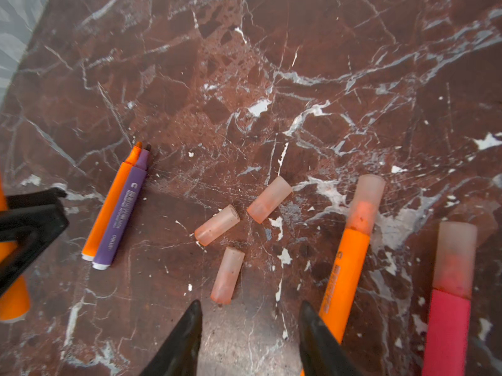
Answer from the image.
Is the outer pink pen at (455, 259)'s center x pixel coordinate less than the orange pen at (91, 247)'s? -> No
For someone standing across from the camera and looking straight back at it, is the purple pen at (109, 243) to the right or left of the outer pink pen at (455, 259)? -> Right
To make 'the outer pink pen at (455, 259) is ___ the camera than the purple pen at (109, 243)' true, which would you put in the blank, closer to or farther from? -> Closer to
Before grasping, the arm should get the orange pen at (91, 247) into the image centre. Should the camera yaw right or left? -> Left
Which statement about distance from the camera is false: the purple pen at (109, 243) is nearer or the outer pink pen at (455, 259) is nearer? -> The purple pen is nearer
